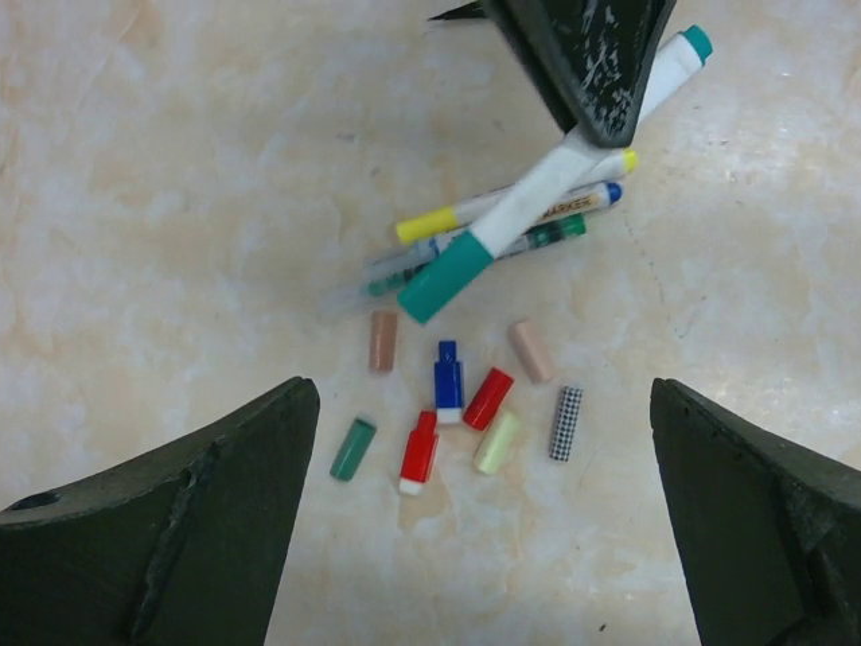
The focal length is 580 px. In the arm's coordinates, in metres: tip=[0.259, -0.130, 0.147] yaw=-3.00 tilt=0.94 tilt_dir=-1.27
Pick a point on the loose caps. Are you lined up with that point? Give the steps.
Loose caps: pixel (490, 399)
Where the gripper would land if it went straight down: (538, 378)
Offset right in the picture ~ -0.023 m
Offset up in the picture ~ -0.010 m
Picture right, in the arm's axes = (cos(yaw), sin(yaw)) = (cos(-3.00), sin(-3.00)) = (-0.990, -0.141)
Picture up, in the arm's axes = (-sin(yaw), cos(yaw)) = (0.141, -0.990)
Move = offset right * picture right + offset up * picture up = -0.023 * (-0.990, -0.141) + (-0.010) * (0.141, -0.990) = (0.021, 0.013) m
Target = tip + move = (0.259, -0.130) + (0.021, 0.013) = (0.280, -0.117) m
Length of the move = sqrt(0.021**2 + 0.013**2) = 0.025 m
Lined up (within 0.02 m)? 0.025 >= 0.02, so no
